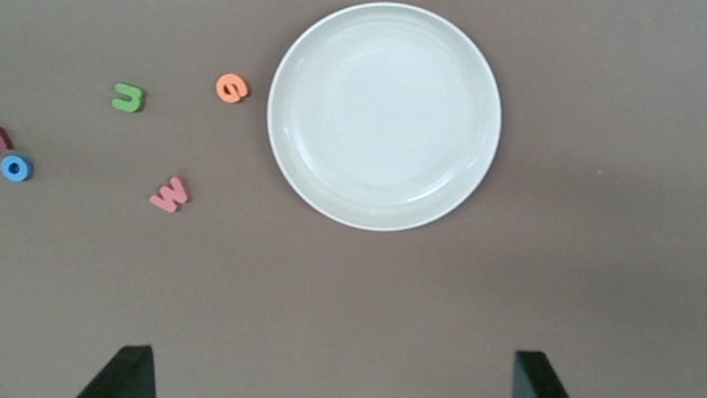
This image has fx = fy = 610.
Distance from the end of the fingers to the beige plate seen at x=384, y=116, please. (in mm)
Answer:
386 millimetres
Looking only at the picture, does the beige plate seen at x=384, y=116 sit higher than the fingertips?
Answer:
yes
